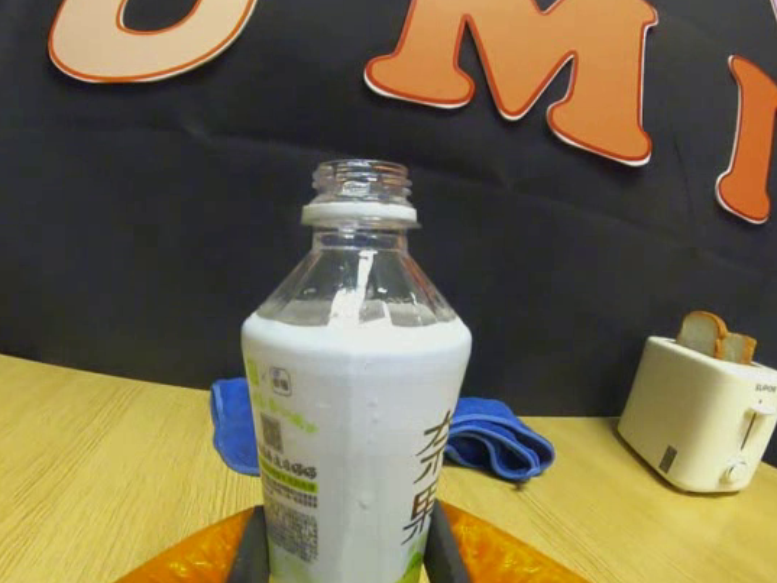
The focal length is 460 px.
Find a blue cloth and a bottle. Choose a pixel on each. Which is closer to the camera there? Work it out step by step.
Blue cloth: at (494, 444), depth ~ 37.5 cm
Bottle: at (352, 339), depth ~ 8.7 cm
Depths: 8.7 < 37.5
Closer: bottle
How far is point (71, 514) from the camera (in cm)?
22.4
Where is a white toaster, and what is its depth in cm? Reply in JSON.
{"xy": [699, 415], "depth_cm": 35.0}
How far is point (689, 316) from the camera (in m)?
0.455
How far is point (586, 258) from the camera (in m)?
0.462
